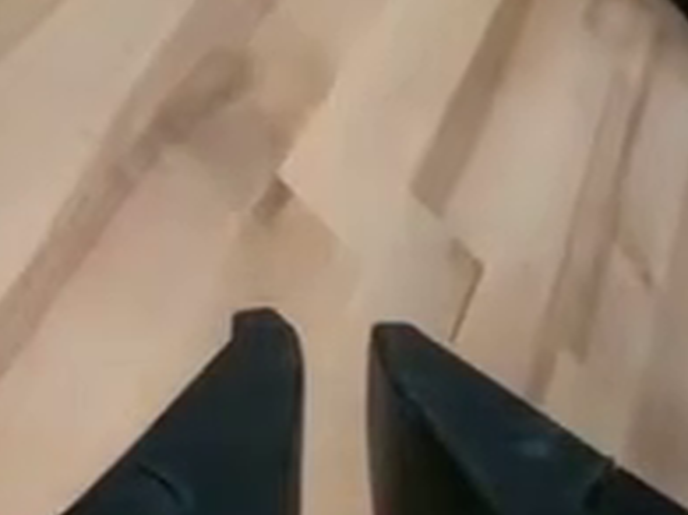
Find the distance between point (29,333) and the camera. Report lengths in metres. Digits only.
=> 0.312
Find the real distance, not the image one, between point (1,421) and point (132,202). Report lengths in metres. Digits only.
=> 0.087
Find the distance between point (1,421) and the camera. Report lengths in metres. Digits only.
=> 0.297
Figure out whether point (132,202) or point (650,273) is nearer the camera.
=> point (132,202)
